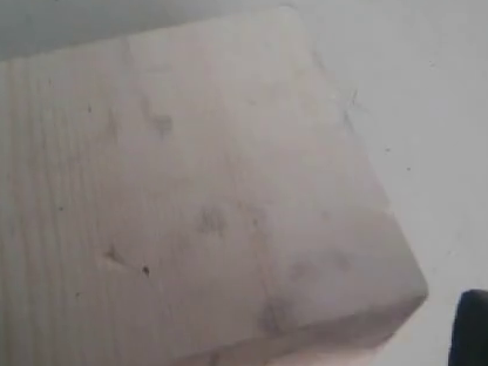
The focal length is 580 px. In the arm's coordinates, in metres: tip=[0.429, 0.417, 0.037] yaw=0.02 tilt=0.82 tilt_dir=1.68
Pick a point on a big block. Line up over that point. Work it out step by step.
Big block: at (189, 205)
Spot straight below the gripper: (218, 323)
Gap right in the image ≈ -0.006 m
Gap up in the image ≈ 0.020 m
Image right, in the arm's axes = (cos(yaw), sin(yaw)) = (cos(0.02), sin(0.02)) = (1.000, 0.020)
Image up, in the arm's axes = (-sin(yaw), cos(yaw)) = (-0.020, 1.000)
Move = gap right · image right + gap up · image up = -0.006 · (1.000, 0.020) + 0.020 · (-0.020, 1.000) = (-0.006, 0.020) m
Goal = tip + move = (0.429, 0.417) + (-0.006, 0.020) = (0.423, 0.437) m
Length of the move = √((-0.006)² + 0.020²) = 0.021 m
Lined up to begin with (within 0.02 m)? 0.021 ≥ 0.02, so no
